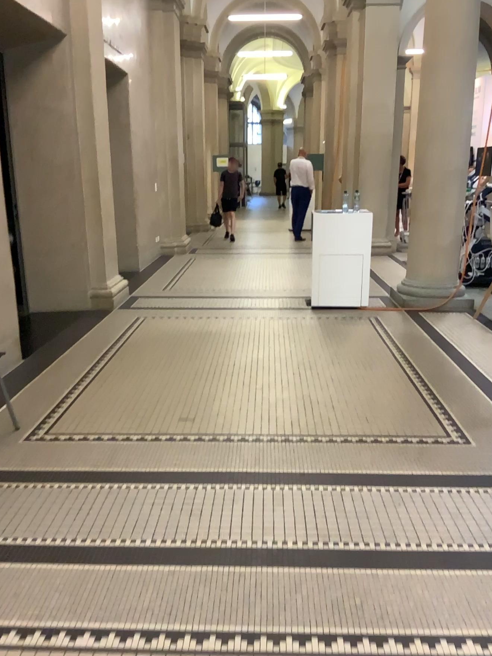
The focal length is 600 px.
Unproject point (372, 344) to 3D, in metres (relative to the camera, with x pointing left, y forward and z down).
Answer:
(-1.06, 4.99, 0.14)

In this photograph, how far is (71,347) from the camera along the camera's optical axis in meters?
4.97

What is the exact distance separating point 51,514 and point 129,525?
1.18ft

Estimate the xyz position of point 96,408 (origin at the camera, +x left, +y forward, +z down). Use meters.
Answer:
(0.93, 3.73, 0.50)

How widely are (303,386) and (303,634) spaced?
2.28 metres

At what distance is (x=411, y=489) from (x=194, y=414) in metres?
1.41

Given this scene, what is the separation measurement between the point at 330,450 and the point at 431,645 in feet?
4.44

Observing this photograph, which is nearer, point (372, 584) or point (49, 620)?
point (49, 620)

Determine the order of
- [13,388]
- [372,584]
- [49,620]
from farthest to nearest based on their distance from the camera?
[13,388], [372,584], [49,620]

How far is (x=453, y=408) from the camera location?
12.1 feet

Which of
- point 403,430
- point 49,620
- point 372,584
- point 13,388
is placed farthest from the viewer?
point 13,388

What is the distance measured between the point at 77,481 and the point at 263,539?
100cm

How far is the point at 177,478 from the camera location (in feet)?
9.41

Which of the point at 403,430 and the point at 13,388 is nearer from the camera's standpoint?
the point at 403,430

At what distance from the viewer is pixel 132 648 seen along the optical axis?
1836 mm

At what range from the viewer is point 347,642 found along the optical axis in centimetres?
185

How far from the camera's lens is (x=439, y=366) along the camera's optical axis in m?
4.45

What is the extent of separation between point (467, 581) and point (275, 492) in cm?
91

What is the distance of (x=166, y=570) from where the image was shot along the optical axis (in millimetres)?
2204

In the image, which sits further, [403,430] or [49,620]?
[403,430]

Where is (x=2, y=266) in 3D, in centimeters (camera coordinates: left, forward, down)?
(173, 422, -44)

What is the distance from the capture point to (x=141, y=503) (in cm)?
265

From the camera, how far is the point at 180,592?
2.08 m
